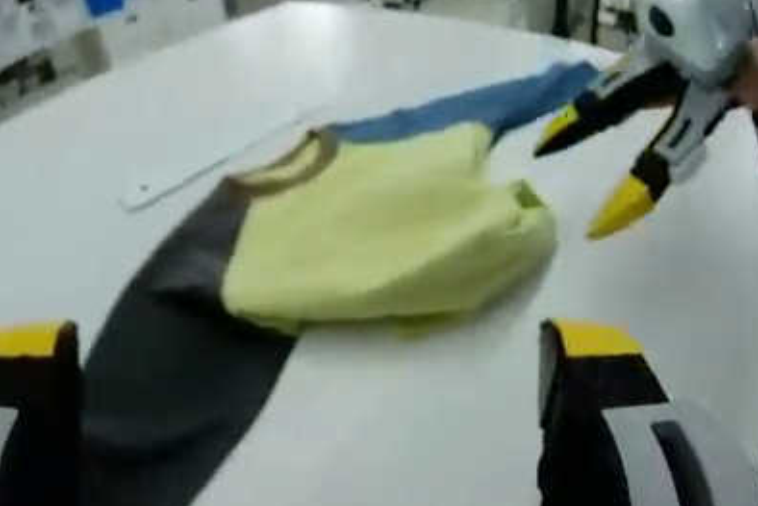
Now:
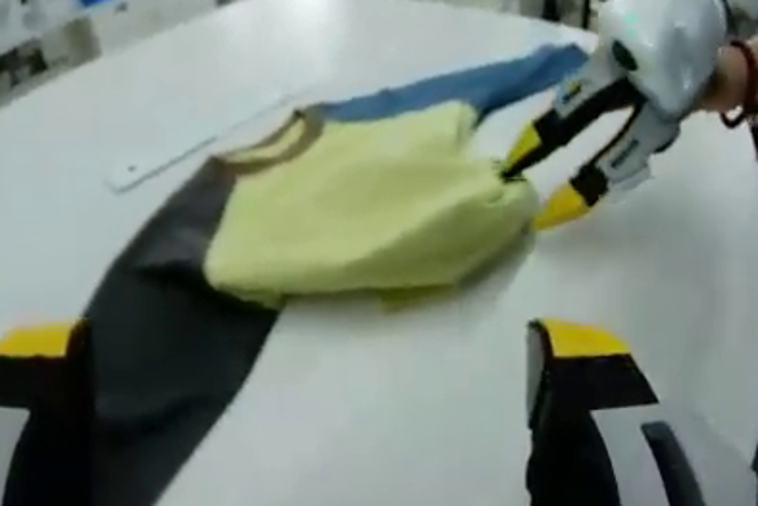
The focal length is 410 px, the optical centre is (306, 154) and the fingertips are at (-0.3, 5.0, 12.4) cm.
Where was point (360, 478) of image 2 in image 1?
[376, 502]
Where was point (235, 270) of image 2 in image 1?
[253, 296]
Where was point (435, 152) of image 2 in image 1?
[453, 176]
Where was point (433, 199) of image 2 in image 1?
[452, 225]
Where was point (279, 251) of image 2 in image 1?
[297, 276]
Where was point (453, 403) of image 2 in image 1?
[469, 428]
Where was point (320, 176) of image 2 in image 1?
[336, 198]
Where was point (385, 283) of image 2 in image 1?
[405, 310]
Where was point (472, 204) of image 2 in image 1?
[491, 230]
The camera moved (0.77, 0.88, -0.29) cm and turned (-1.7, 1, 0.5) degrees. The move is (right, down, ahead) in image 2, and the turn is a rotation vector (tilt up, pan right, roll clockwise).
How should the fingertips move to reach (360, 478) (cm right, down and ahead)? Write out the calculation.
Same point in image 1: (376, 502)
Lens distortion: too large to triangulate
Estimated depth ≈ 15.3 cm
Right of the camera ≈ 2.7 cm
Down from the camera ≈ 15.9 cm
From the fingertips = (right, down, depth) − fingertips = (2.7, 15.9, 15.3) − (-0.3, 5.0, 12.4) = (3.0, 10.9, 2.9) cm
Is that point where the fingertips would close? no
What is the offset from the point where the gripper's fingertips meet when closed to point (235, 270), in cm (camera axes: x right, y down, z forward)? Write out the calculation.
Same point in image 1: (253, 296)
Lens distortion: too large to triangulate
Estimated depth ≈ 25.0 cm
Right of the camera ≈ -4.5 cm
Down from the camera ≈ 7.3 cm
From the fingertips = (right, down, depth) − fingertips = (-4.5, 7.3, 25.0) − (-0.3, 5.0, 12.4) = (-4.2, 2.3, 12.6) cm
Is that point where the fingertips would close? no
